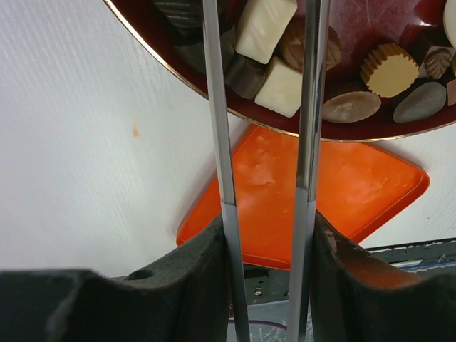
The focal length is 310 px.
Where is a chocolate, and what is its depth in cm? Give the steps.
Position in the image: (245, 74)
Opposite edges: (228, 68), (261, 85)
Size in pixels = sqrt((261 - 228)**2 + (85 - 68)**2) = 37 px
True size ~ 1.9 cm
Distance = focal length * true size / size in pixels = 310 * 1.9 / 37 = 15.9 cm
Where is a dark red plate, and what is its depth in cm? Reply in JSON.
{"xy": [370, 23], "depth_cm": 16.9}
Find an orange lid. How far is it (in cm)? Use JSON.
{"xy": [370, 183], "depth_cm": 27.9}
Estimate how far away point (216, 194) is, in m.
0.26
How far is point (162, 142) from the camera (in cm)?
21.2
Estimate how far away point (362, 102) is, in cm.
18.8
